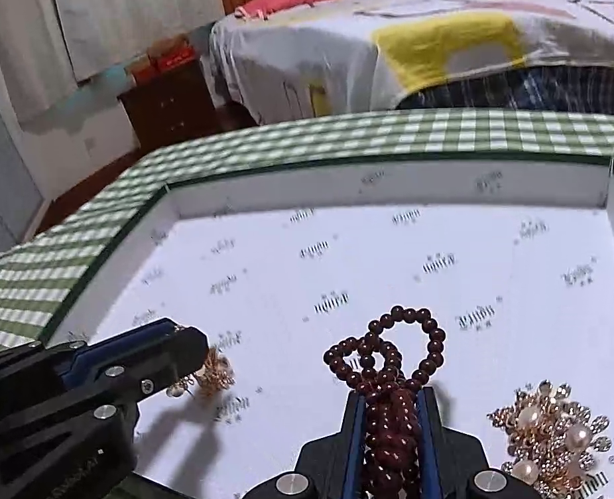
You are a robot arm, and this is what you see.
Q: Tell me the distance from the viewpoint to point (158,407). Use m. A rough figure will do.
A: Roughly 0.19 m from the viewpoint.
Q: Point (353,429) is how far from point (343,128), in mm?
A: That's roughly 394 mm.
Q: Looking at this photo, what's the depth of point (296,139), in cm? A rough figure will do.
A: I'd say 46 cm.
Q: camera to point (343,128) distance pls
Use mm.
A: About 444 mm from the camera.
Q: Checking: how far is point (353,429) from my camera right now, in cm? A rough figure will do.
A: 10 cm, roughly.
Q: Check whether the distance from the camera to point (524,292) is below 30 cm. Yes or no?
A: Yes.
